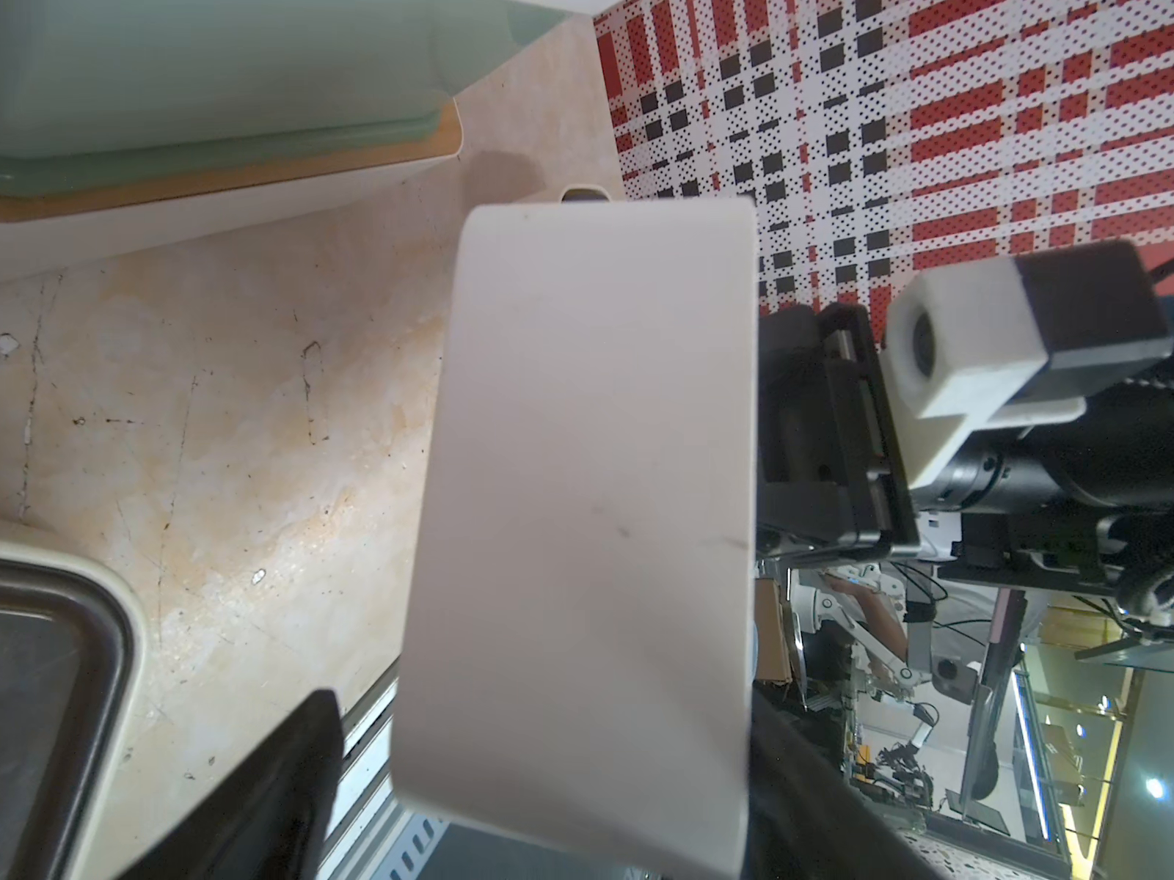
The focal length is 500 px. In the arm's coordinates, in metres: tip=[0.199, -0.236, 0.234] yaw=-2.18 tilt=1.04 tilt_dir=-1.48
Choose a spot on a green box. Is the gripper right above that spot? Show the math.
Green box: pixel (157, 75)
Going straight down, the gripper lands at: (527, 714)
Offset right in the picture ≈ -0.050 m
Offset up in the picture ≈ 0.130 m
Picture right, in the arm's axes = (cos(yaw), sin(yaw)) = (cos(-2.18), sin(-2.18)) = (-0.572, -0.820)
Picture up, in the arm's axes = (-sin(yaw), cos(yaw)) = (0.820, -0.572)
Move = offset right · picture right + offset up · picture up = -0.050 · (-0.572, -0.820) + 0.130 · (0.820, -0.572) = (0.135, -0.033) m
Target = tip + move = (0.199, -0.236) + (0.135, -0.033) = (0.334, -0.269) m
Distance to move = √(0.135² + (-0.033)²) = 0.139 m
Lined up (within 0.02 m)? 0.139 ≥ 0.02, so no
